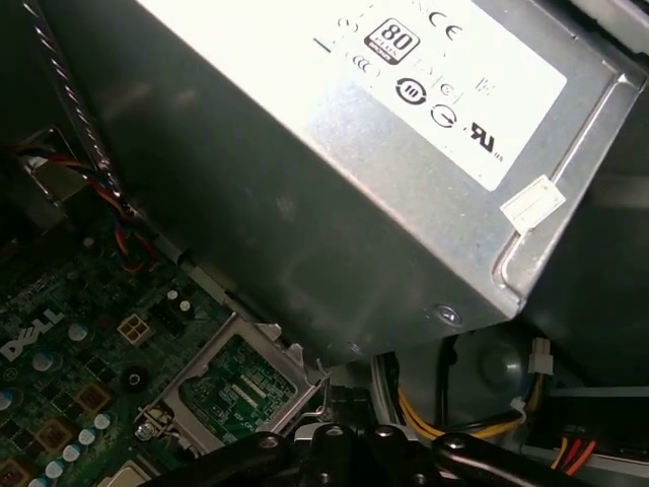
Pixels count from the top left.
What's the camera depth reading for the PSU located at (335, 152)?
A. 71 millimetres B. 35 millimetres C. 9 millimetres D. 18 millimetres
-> A
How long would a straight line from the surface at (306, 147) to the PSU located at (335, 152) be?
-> 5 millimetres.
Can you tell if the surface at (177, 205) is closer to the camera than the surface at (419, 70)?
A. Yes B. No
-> B
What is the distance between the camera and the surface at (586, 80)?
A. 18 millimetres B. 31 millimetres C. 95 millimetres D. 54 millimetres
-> C
